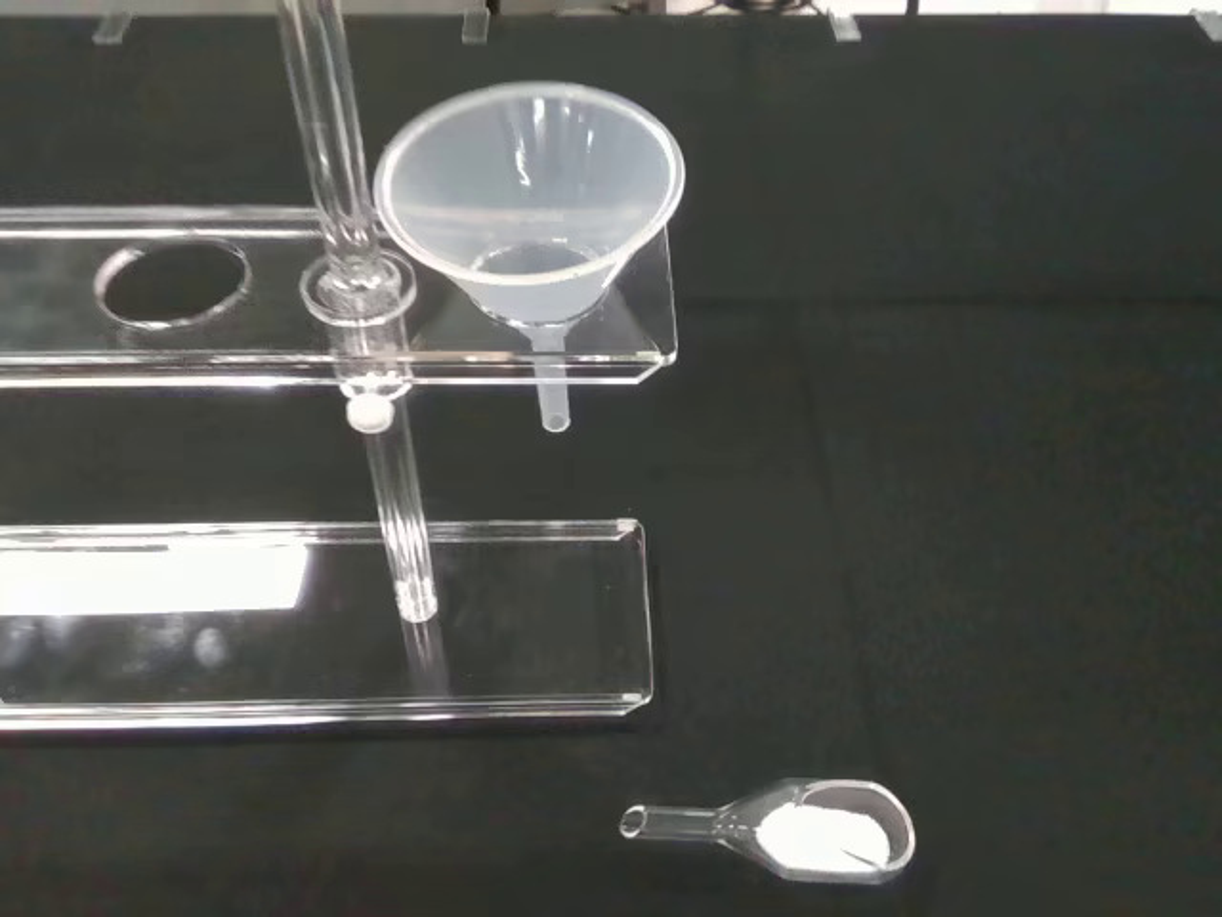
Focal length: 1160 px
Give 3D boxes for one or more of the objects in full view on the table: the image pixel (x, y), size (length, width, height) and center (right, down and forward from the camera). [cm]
glass weighing funnel: [848, 831]; [10.5, 3.4, 1.6]; [5.8, 13.6, 43.4] cm

